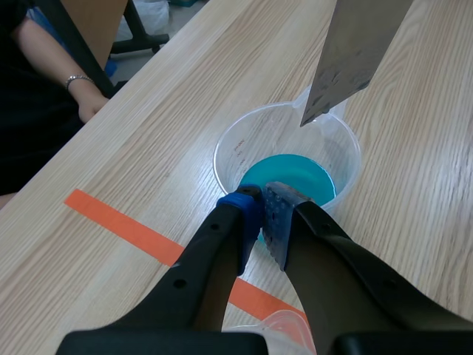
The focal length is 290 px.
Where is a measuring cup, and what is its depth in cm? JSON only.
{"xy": [268, 132], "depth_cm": 23.4}
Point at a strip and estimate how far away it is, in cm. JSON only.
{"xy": [252, 299], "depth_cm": 23.0}
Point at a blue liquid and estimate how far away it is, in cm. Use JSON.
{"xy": [298, 171], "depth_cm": 25.4}
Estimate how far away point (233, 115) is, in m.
0.341
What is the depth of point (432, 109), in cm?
30.2
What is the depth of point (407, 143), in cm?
28.5
